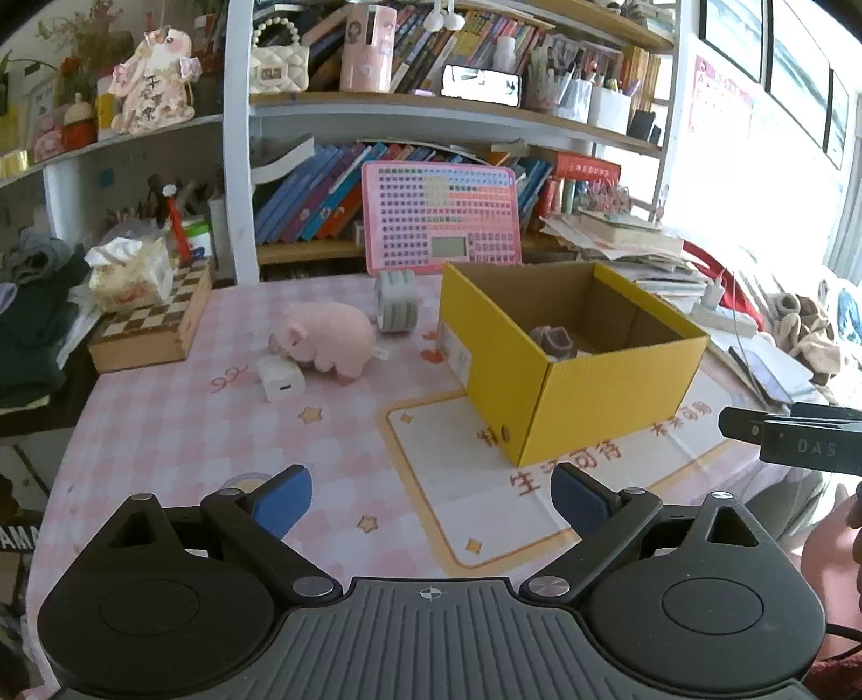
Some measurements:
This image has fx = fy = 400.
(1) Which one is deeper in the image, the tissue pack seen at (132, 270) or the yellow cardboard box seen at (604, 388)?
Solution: The tissue pack.
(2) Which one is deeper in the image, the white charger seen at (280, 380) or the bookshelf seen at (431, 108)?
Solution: The bookshelf.
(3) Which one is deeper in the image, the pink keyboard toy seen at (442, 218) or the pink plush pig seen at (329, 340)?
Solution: The pink keyboard toy.
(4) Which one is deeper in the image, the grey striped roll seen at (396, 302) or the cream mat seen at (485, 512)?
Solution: The grey striped roll.
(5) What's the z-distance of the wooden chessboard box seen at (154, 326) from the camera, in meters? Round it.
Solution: 0.42 m.
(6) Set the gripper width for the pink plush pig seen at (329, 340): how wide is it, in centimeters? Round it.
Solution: 7 cm.
